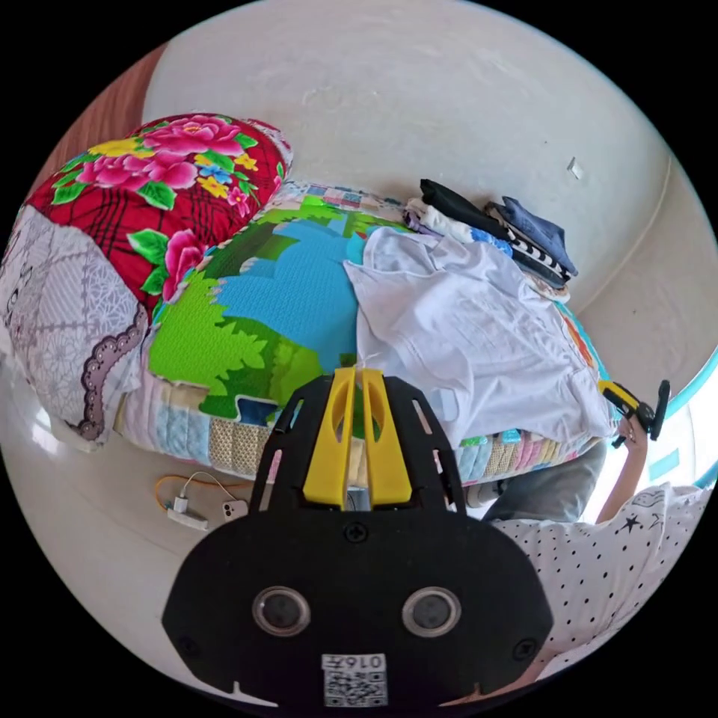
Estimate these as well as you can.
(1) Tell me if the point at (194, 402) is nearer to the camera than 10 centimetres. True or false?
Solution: false
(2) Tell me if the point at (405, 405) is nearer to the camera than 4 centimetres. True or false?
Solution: false
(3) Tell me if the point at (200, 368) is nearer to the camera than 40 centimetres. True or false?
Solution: true
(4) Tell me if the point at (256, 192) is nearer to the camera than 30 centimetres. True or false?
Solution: false
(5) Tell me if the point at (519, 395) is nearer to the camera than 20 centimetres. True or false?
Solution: false
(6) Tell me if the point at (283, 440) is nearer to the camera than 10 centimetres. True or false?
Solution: true
